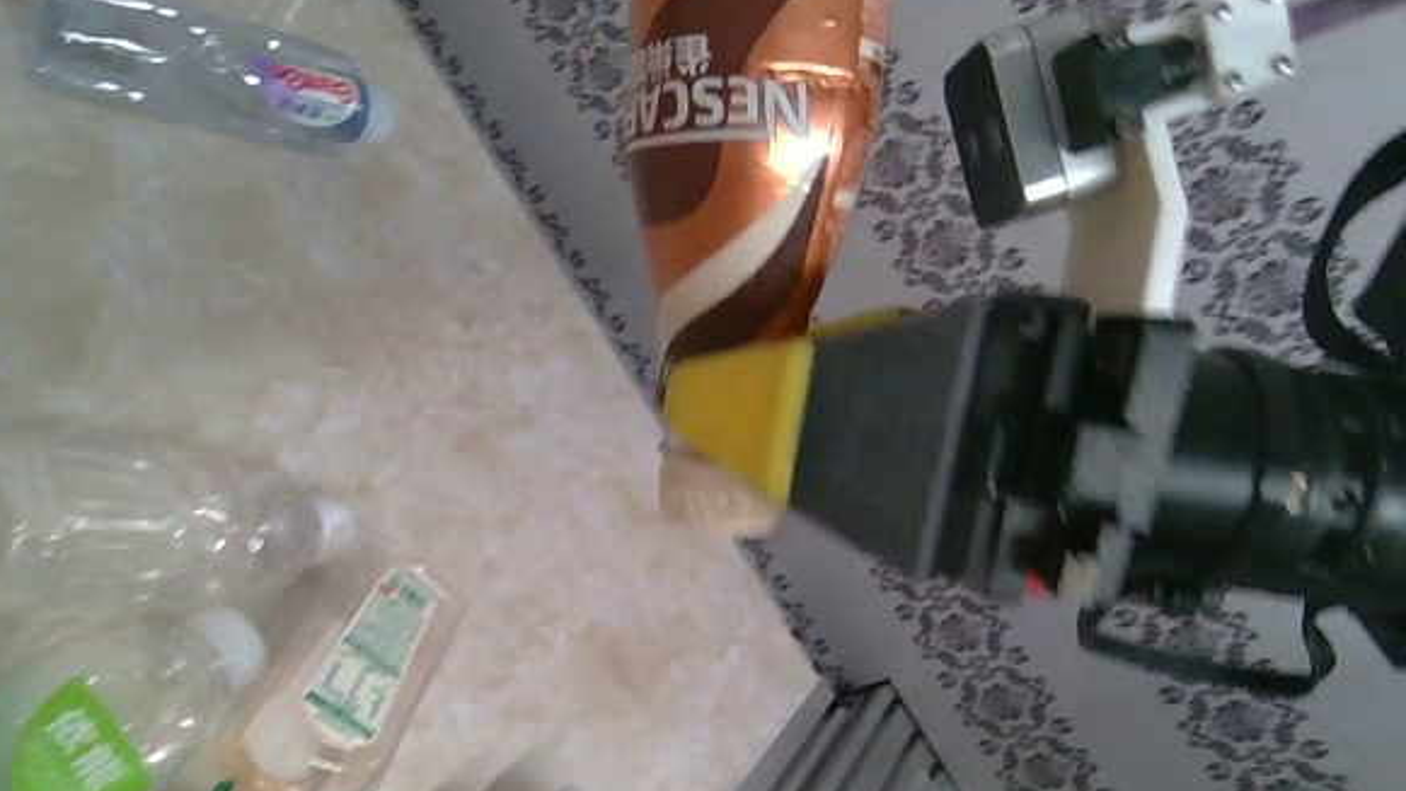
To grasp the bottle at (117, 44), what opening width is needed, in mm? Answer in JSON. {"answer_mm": 53}
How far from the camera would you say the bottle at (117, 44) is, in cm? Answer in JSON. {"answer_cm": 43.4}
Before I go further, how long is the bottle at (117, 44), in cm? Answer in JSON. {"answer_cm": 17.8}
